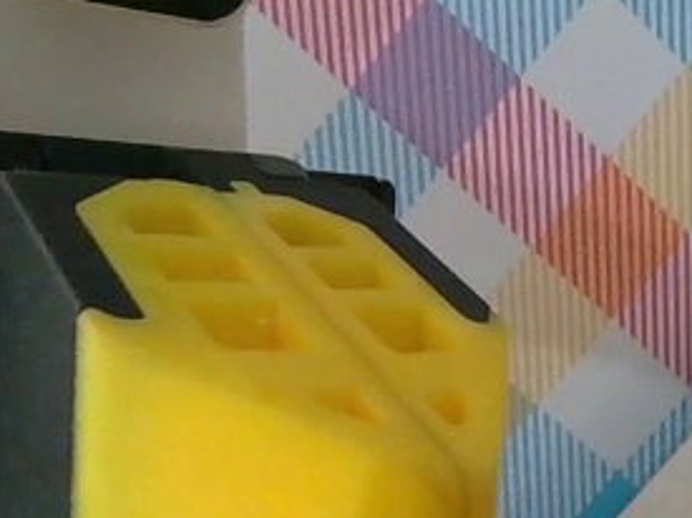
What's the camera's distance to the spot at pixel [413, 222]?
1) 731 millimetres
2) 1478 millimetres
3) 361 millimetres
1
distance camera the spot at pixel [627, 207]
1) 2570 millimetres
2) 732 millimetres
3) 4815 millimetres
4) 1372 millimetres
2
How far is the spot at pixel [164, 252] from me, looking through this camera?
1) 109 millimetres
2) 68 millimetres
1
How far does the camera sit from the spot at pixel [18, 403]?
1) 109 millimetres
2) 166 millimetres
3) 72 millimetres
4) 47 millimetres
1
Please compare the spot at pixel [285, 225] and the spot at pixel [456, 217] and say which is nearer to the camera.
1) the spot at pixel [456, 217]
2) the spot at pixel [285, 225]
2
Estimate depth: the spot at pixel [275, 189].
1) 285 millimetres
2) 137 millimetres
2
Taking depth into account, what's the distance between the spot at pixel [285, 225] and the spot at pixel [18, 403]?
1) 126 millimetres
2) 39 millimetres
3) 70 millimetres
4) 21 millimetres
2
